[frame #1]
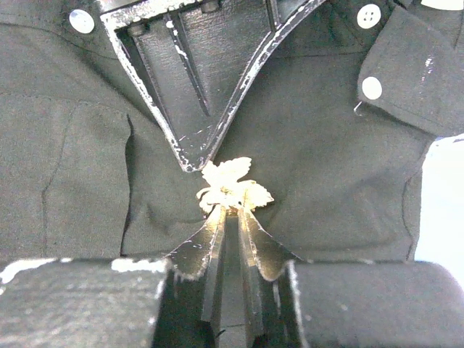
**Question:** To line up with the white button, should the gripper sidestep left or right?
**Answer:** left

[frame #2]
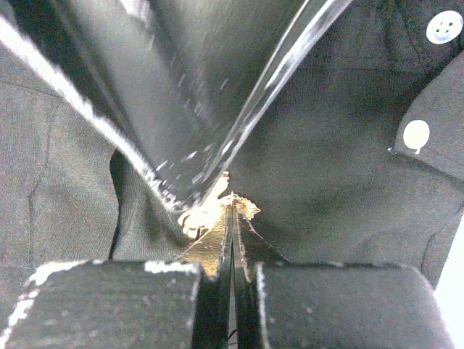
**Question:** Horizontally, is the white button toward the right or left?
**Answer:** right

